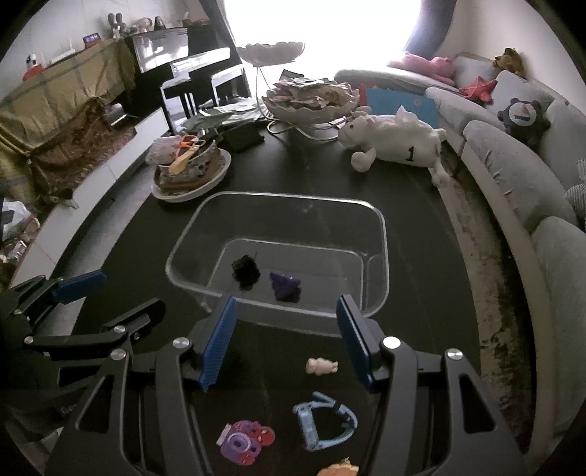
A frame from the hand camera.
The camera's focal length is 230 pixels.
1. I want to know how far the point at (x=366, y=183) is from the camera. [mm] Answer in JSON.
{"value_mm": 438}
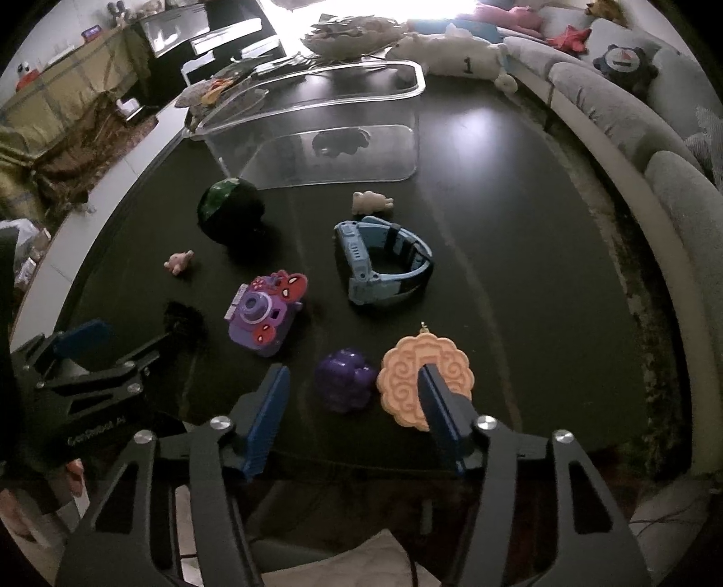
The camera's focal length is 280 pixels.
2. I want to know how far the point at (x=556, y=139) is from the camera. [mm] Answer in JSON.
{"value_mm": 903}
